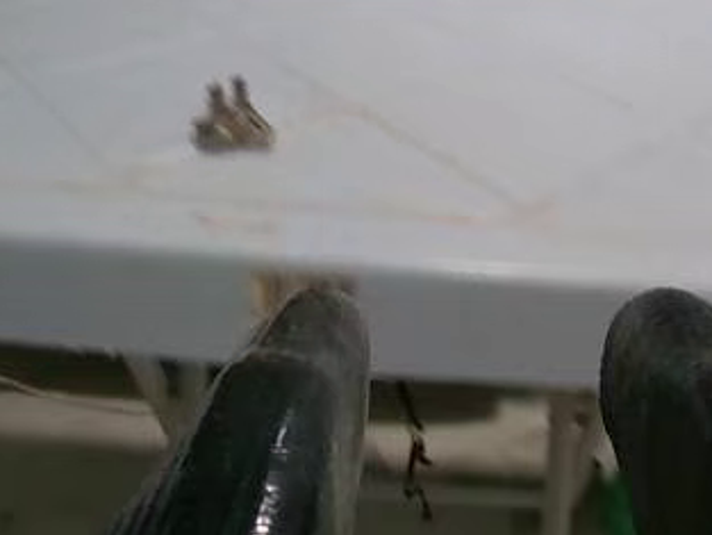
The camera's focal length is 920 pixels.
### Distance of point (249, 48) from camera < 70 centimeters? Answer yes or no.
yes

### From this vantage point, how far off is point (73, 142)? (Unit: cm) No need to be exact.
35 centimeters

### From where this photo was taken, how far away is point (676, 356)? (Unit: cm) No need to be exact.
8 centimeters

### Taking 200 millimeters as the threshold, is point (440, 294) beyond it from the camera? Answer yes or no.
yes

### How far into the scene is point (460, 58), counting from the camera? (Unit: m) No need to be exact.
0.45 meters

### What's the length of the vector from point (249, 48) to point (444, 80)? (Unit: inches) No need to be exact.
4 inches

